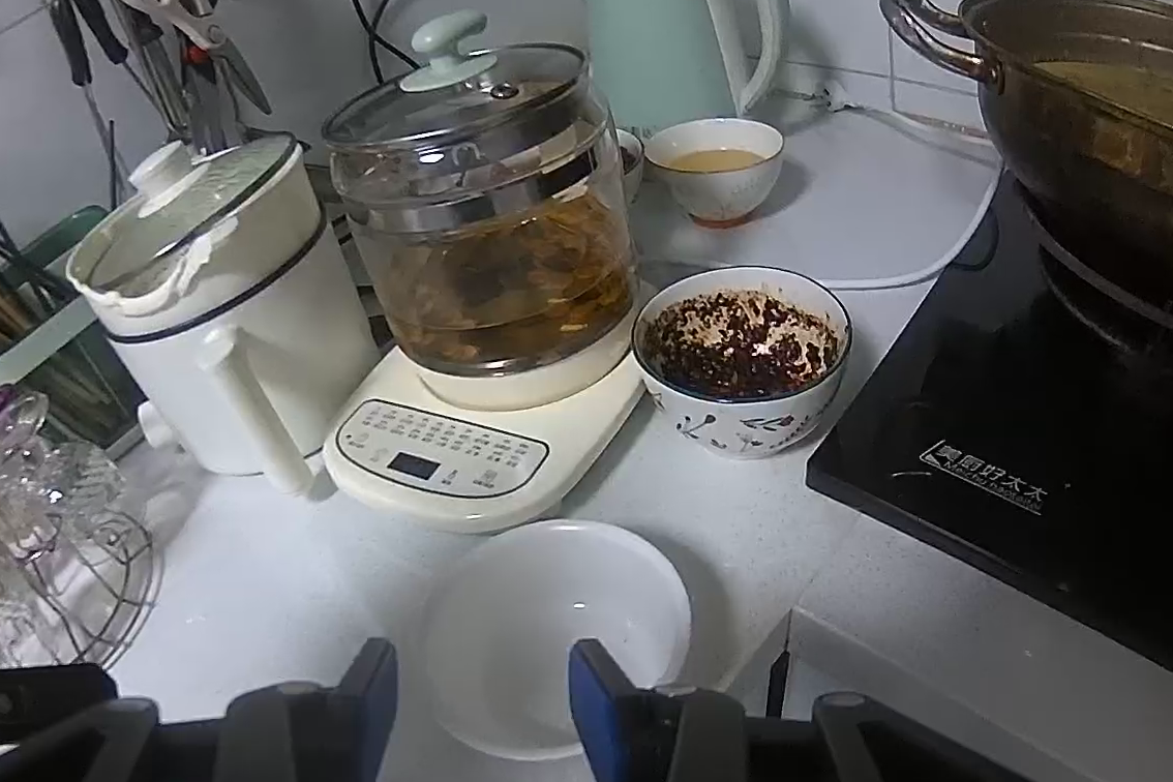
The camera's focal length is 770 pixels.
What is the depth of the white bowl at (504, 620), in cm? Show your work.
Real span: about 12.1 cm
Edge pixels: (438, 719), (656, 549)
Span in the image = sqrt((656 - 438)^2 + (719 - 549)^2) = 276 px
Depth = focal length * real span / span in the image = 770 * 12.1 / 276 = 33.8 cm
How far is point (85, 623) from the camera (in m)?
0.441
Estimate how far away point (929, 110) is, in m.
0.644
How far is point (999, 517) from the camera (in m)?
0.323
